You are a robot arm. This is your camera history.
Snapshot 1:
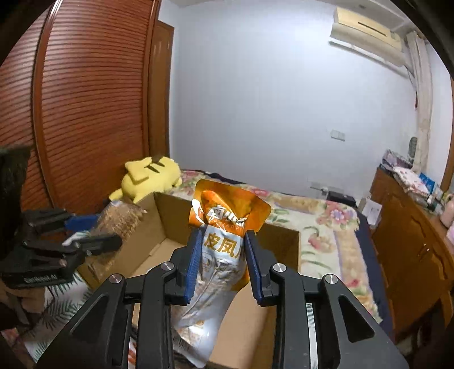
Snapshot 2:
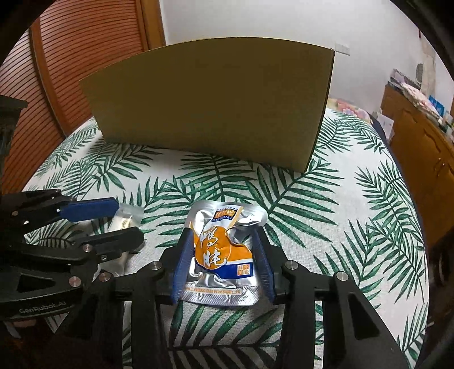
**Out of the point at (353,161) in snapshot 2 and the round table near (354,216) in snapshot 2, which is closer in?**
The round table near (354,216) in snapshot 2 is closest.

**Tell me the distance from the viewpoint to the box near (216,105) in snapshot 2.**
14.0 cm from the camera.

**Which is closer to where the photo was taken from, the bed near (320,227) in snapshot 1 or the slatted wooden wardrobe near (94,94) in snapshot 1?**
The slatted wooden wardrobe is closer to the camera.

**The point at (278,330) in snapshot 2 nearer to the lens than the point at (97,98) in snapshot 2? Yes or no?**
yes

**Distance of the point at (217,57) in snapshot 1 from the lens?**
About 150.6 cm.

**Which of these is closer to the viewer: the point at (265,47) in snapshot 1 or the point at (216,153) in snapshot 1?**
Closer: the point at (265,47) in snapshot 1

